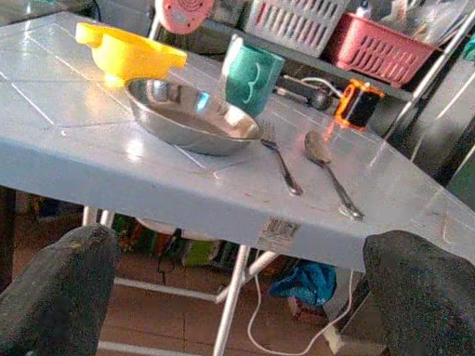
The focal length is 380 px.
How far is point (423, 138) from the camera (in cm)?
107.3
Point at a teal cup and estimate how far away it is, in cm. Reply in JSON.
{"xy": [253, 70], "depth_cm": 50.5}
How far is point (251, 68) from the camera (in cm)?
50.5
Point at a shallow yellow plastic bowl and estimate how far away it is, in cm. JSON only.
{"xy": [125, 55], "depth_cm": 45.3}
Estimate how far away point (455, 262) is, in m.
0.076
